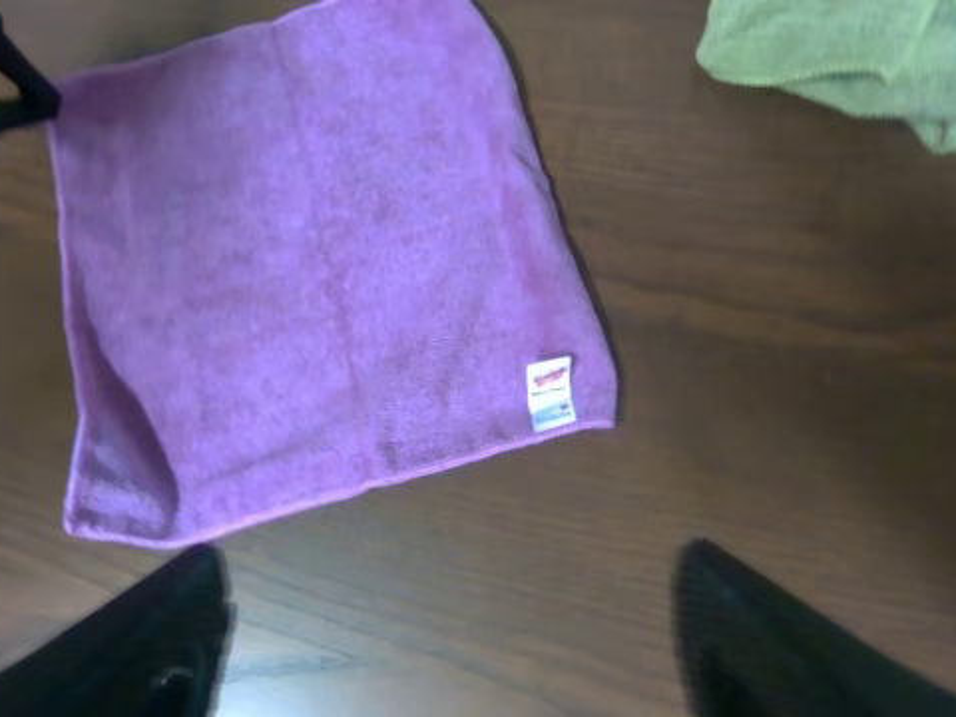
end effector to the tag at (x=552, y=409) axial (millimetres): 201
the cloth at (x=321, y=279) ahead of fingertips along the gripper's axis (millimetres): 259
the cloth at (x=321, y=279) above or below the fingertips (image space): above
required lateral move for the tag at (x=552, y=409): right
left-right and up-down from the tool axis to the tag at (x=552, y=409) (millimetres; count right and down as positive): 52, 82
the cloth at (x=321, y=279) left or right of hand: left
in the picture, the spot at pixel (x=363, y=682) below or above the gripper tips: below
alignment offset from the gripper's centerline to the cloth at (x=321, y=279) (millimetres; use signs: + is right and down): -66, 35
